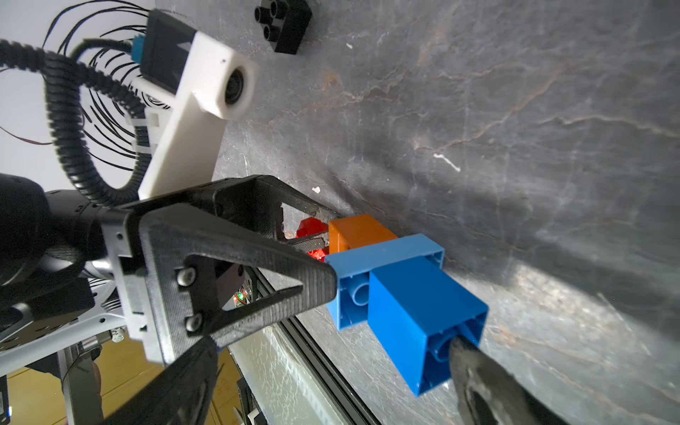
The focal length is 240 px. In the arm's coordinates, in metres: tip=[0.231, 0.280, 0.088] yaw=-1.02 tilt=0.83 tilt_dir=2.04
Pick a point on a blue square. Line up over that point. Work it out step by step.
Blue square: at (414, 322)
Where the gripper would land: (374, 313)
Offset right in the image ≈ 0.022 m
Offset up in the image ≈ 0.015 m (measured parallel to the ground, though from here the point appears below the landing spot)
Image right, in the arm's axes = (cos(yaw), sin(yaw)) = (cos(-1.02), sin(-1.02)) = (0.523, -0.852)
Image up, in the arm's axes = (-sin(yaw), cos(yaw)) = (0.852, 0.523)
Move = offset right * image right + offset up * image up = 0.022 * (0.523, -0.852) + 0.015 * (0.852, 0.523) = (0.024, -0.011) m
New position = tip + move = (0.231, 0.280) + (0.024, -0.011) = (0.255, 0.269) m
Length of the move = sqrt(0.024^2 + (-0.011)^2) = 0.026 m
Already lined up (within 0.02 m)? 0.026 >= 0.02, so no
